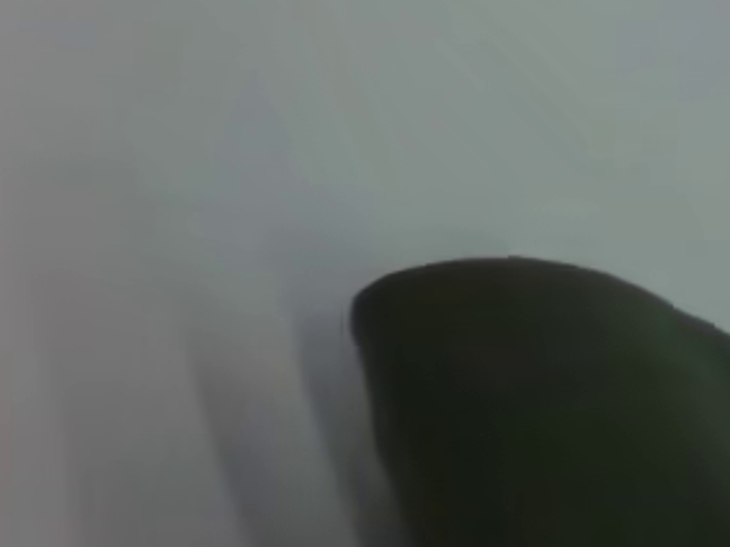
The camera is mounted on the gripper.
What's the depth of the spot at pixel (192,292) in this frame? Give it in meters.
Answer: 0.229 meters, roughly.
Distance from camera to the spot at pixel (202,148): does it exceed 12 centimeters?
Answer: Yes.
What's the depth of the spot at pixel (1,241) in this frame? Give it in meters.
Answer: It's about 0.211 meters away.
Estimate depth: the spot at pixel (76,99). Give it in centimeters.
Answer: I'd estimate 23.4 centimeters.
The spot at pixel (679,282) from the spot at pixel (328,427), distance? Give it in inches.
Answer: Roughly 4.6 inches in a straight line.
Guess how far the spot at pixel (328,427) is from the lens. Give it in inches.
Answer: 9.2 inches or so.
